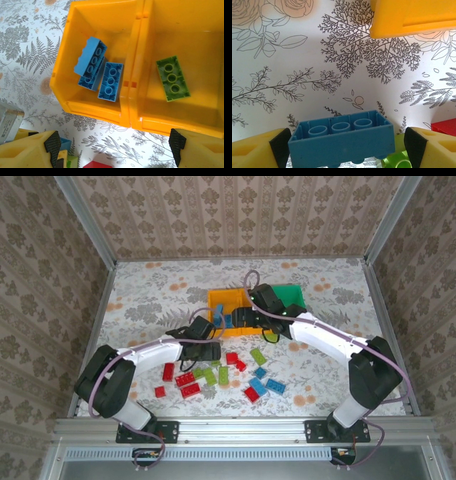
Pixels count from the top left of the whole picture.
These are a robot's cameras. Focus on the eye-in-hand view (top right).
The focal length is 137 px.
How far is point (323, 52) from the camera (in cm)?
10.4
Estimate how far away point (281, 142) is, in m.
0.082
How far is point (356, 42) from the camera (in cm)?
10.7
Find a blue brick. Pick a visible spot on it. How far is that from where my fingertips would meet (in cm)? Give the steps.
Where the fingertips would meet: at (347, 134), depth ≈ 9.4 cm
Blue brick: at (342, 140), depth ≈ 7.9 cm
Forward = object depth - fingertip depth = 7.9 - 9.4 = -1.5 cm
Right of the fingertips ≈ -0.3 cm
Down from the fingertips ≈ -0.2 cm
Straight-line distance = √(forward² + right² + down²) = √((-1.5)² + (-0.3)² + (-0.2)²) = 1.5 cm
